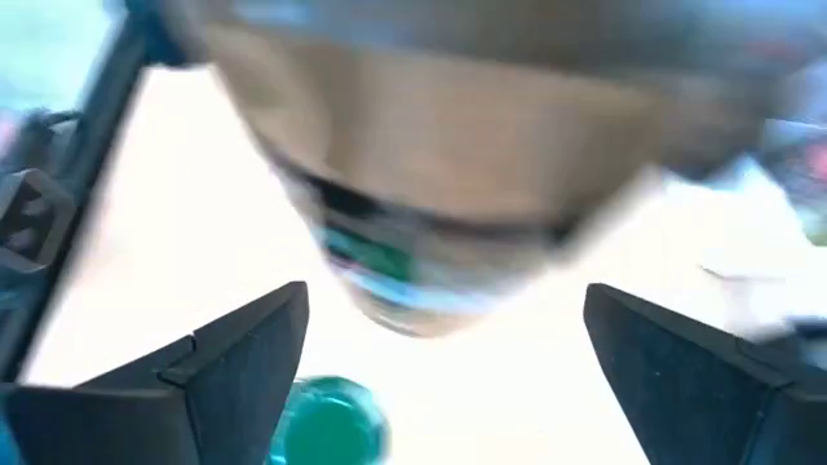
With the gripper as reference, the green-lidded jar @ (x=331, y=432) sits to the left.
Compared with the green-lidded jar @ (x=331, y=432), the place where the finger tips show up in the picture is higher.
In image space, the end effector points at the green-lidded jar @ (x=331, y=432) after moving down.
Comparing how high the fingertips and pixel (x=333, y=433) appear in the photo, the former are higher.
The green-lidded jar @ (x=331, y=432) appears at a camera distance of 14.8 centimetres.
